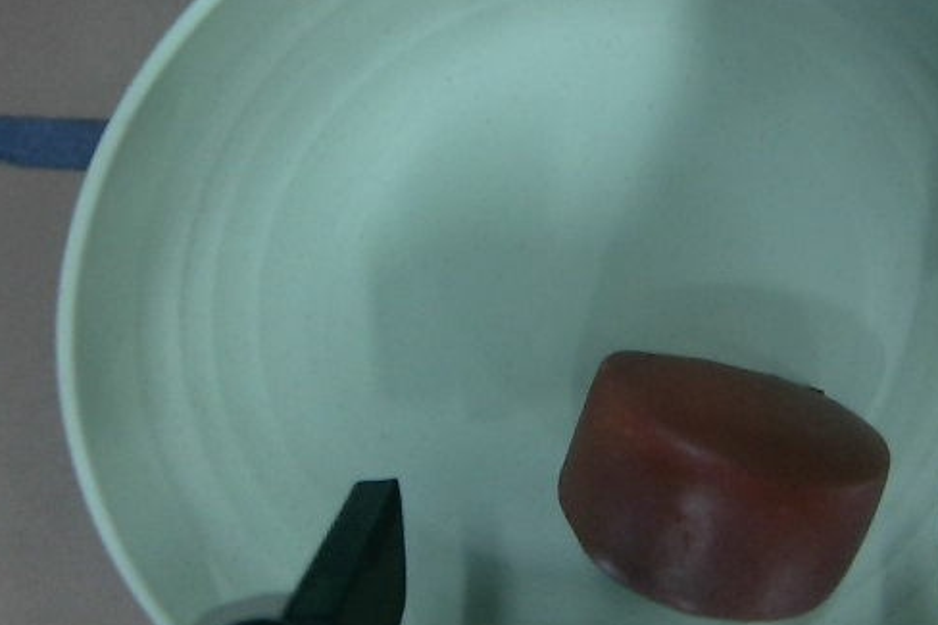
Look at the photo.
**Question:** How far away does the plate @ <575, 91> sit from the point where this was shot (inches)?
**Answer:** around 6.7 inches

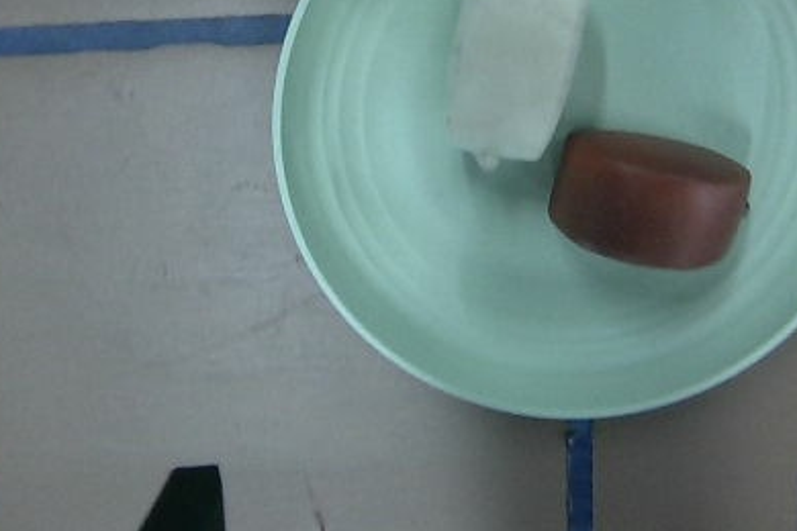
**Question:** How far away does the plate @ <734, 41> sit from the point where this was shot (inches)?
**Answer:** around 12.5 inches

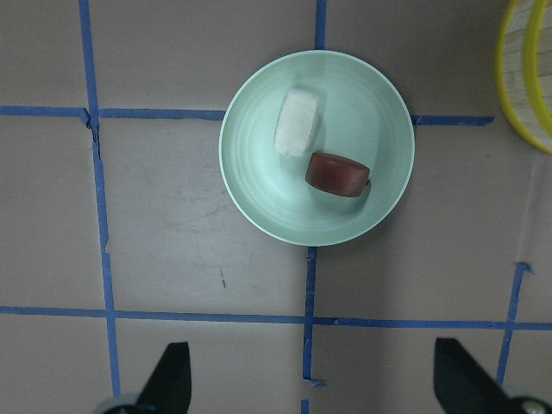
**Question:** How far away does the plate @ <365, 124> sit from the point where this was shot (inches)?
**Answer:** around 16.6 inches

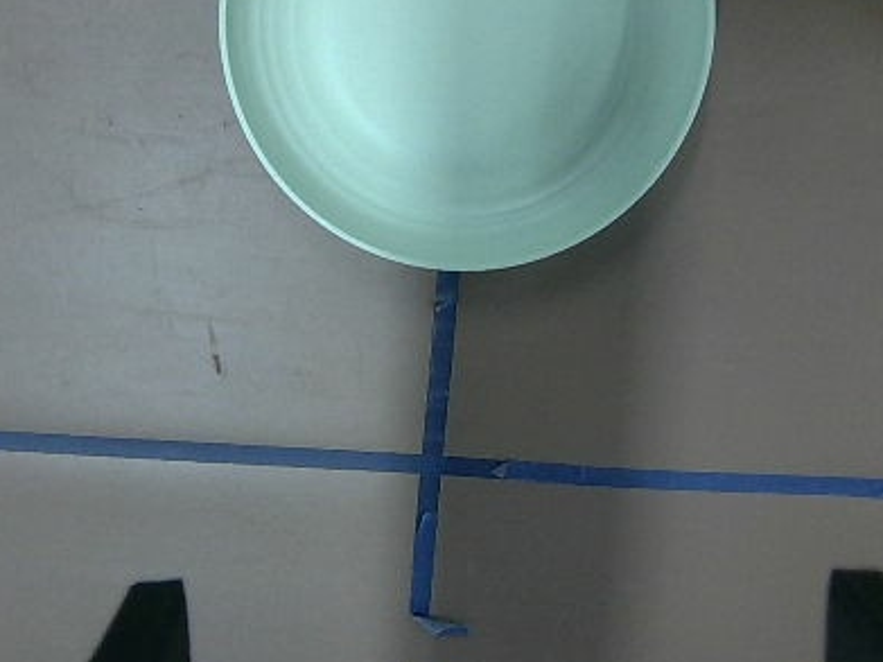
**Question:** How far away does the plate @ <466, 23> sit from the point where this was shot (inches)?
**Answer:** around 17.4 inches

